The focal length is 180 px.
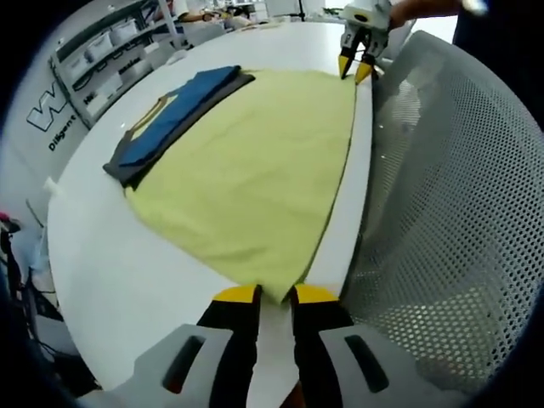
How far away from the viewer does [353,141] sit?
0.590 ft

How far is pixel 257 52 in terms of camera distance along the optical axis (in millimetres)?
416

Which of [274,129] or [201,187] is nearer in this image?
[201,187]

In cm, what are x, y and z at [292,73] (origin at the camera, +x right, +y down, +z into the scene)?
(3.4, -25.3, 28.5)

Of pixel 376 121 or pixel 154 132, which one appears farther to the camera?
pixel 154 132

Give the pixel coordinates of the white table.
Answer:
(110, 272)

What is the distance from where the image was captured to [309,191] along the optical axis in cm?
15.6

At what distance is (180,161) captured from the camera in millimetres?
198

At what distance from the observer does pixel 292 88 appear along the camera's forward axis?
0.817ft

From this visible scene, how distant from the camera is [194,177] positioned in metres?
0.182

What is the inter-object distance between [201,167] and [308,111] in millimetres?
152

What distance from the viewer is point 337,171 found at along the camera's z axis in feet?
0.534

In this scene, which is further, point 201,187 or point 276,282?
point 201,187

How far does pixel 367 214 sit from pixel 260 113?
0.599ft

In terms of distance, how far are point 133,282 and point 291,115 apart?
0.271m

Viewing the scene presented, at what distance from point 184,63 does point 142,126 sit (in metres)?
0.557

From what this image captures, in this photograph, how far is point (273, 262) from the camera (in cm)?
13.1

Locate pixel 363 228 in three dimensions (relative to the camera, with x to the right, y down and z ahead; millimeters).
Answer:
(74, 21, 138)
